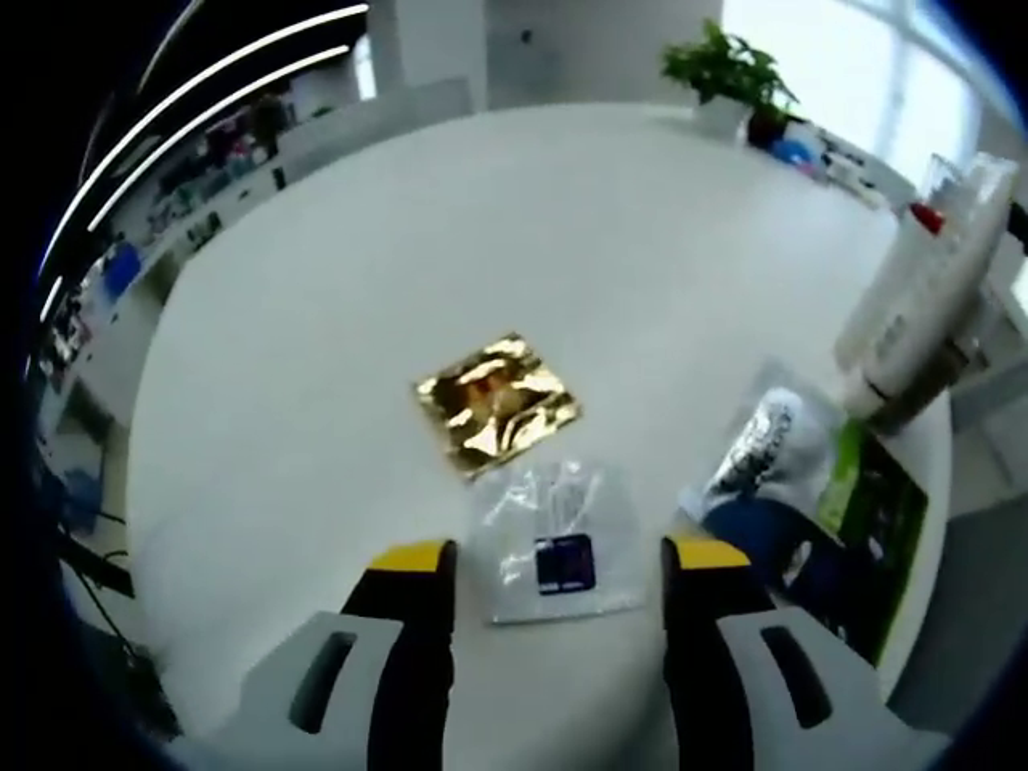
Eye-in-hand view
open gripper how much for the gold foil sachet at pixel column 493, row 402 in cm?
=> 5.9
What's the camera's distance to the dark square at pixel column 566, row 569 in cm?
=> 11.6
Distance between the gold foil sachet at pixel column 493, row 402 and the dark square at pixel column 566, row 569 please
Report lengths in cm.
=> 8.2
